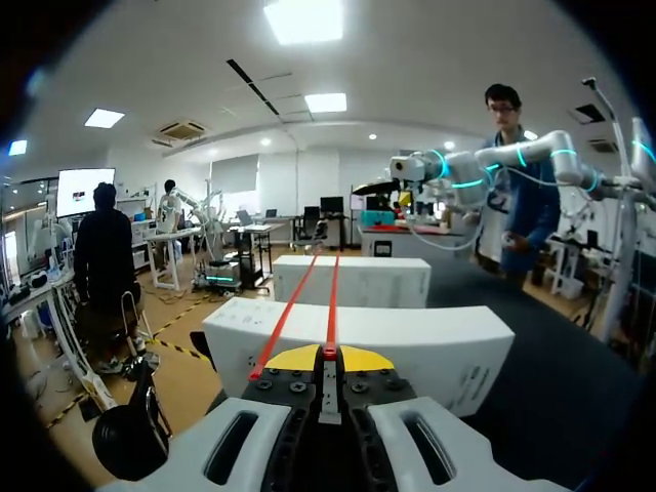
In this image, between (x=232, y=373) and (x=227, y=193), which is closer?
(x=232, y=373)

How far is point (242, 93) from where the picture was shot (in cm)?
216.1

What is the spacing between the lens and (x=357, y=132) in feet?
12.903

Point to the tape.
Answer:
[332, 297]

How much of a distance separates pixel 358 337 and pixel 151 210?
4.942 m

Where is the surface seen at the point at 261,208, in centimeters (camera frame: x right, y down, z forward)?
(-191.2, -120.5, 555.9)

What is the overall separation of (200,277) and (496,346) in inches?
119.68

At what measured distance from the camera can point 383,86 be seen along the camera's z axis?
7.255 ft

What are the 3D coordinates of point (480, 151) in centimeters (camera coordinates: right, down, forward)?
(66.9, -46.4, 73.8)

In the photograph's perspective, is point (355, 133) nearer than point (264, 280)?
No

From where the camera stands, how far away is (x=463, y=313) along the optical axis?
17.6 cm

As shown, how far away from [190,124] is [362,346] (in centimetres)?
416.2

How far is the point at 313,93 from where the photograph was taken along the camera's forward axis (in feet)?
8.035

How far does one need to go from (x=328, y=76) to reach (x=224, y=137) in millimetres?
2573

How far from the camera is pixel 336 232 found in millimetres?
5151

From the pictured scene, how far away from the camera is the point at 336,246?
5.232 metres

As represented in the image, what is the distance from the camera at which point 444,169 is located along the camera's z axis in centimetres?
56.8

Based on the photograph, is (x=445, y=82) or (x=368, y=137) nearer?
(x=445, y=82)
